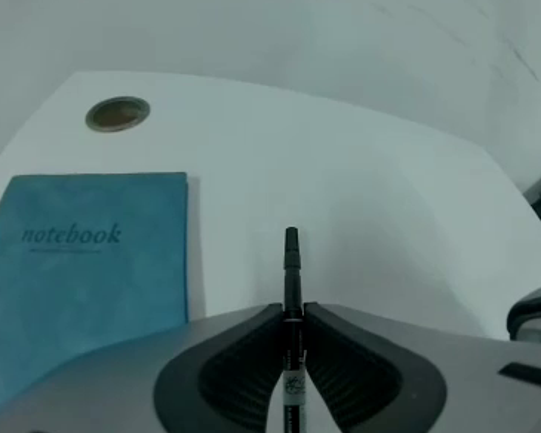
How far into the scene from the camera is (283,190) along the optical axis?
18.8 cm

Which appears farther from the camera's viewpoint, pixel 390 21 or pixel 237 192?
pixel 390 21

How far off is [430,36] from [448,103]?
0.249m

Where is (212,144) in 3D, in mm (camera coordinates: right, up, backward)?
(-55, 67, -203)

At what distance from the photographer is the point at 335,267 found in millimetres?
157

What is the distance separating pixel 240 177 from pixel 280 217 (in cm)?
5.0

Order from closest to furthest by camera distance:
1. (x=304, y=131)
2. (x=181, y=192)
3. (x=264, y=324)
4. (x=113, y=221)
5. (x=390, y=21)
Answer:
(x=264, y=324), (x=113, y=221), (x=181, y=192), (x=304, y=131), (x=390, y=21)

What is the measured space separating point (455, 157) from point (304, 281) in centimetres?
41.2

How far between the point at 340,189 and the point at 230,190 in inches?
4.05

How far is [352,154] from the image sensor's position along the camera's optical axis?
246 millimetres

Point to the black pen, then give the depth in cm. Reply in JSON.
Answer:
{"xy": [291, 266], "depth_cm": 13.2}

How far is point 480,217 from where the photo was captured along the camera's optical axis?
0.244 metres

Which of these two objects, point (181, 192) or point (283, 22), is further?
point (283, 22)

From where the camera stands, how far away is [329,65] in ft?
1.458

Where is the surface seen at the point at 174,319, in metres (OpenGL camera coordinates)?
(-0.049, -0.053, -0.108)

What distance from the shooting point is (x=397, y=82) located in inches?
18.86

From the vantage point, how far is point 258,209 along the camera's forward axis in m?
0.172

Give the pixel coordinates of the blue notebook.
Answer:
(77, 273)

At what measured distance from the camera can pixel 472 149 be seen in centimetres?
40.6
